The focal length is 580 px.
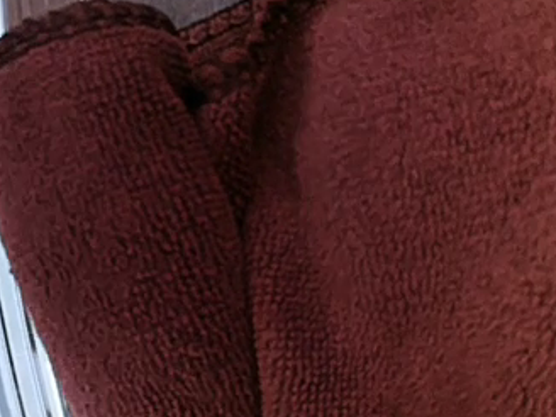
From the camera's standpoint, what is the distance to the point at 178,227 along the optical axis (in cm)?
8.3

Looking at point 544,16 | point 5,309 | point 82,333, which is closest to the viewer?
point 544,16

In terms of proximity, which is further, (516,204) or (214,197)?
(214,197)

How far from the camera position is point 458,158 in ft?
0.228

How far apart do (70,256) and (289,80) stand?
42mm

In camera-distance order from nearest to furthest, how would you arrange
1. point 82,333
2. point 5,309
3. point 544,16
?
point 544,16 < point 82,333 < point 5,309

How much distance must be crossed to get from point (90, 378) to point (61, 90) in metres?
0.044

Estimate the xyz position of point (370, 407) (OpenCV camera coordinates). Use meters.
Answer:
(0.013, 0.028, 0.077)

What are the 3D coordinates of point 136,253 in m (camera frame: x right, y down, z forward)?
(-0.020, 0.006, 0.081)

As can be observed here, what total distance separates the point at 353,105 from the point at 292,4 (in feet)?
0.066

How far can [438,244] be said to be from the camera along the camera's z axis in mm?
72

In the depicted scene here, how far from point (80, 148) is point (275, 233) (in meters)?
0.032

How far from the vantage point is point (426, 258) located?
73 millimetres

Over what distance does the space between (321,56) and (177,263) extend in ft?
0.120

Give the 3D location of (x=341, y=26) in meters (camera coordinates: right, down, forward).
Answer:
(0.009, -0.026, 0.079)

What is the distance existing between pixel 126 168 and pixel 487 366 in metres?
0.057

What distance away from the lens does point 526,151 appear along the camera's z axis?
2.50 inches

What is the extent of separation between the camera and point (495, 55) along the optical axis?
0.065 m

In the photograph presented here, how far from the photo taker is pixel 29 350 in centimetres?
18.9

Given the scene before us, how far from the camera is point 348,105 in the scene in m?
0.078

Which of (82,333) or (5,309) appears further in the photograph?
(5,309)

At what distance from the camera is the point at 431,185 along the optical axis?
72mm

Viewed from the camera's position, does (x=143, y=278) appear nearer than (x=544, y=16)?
No
